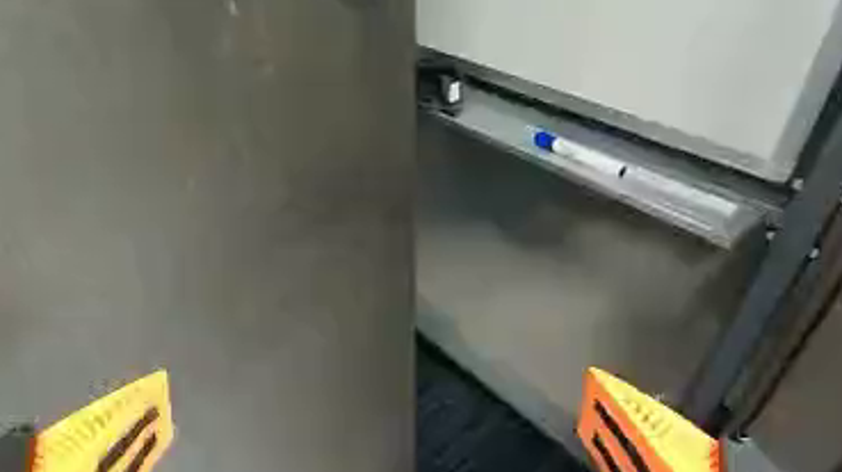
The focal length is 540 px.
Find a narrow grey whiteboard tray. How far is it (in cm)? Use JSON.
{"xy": [621, 169], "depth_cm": 61.5}
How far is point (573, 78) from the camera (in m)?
0.654
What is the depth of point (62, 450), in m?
0.132
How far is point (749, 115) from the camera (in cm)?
52.6
